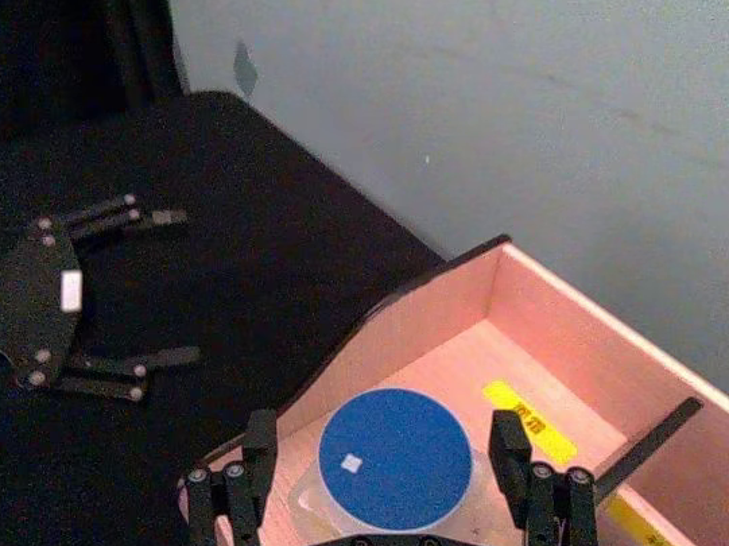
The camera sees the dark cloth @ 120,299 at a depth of 429 mm.
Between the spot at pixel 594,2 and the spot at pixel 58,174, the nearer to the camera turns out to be the spot at pixel 594,2.
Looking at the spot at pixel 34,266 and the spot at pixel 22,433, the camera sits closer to the spot at pixel 34,266.
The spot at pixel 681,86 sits 252 mm from the camera.
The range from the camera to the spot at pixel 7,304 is 239 mm.
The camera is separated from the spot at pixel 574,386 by 262 mm.
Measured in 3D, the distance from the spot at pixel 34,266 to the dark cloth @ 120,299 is 185 mm.
